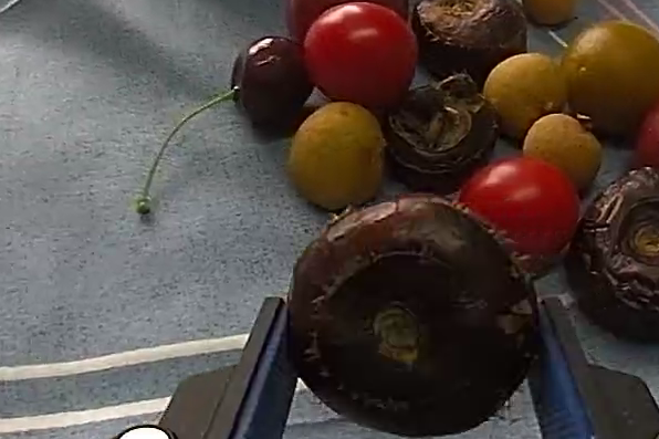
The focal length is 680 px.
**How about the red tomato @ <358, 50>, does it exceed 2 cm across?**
Yes

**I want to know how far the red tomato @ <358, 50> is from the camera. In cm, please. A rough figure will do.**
Approximately 19 cm.

